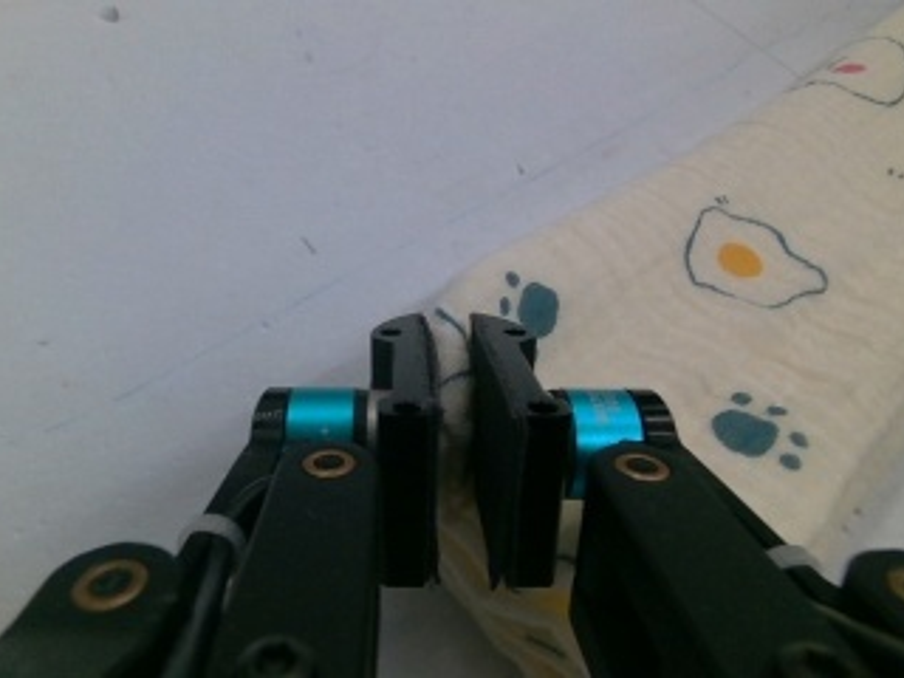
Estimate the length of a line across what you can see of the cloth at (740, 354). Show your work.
True size ≈ 8.1 cm
Edge pixels: (638, 184), (841, 520)
Apparent size = √((841 − 638)² + (520 − 184)²) = 393 px
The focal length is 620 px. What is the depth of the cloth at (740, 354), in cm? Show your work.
Depth = focal length × true size / apparent size = 620 × 8.1 / 393 = 12.8 cm
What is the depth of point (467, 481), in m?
0.09
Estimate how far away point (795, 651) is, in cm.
4.5
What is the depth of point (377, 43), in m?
0.19
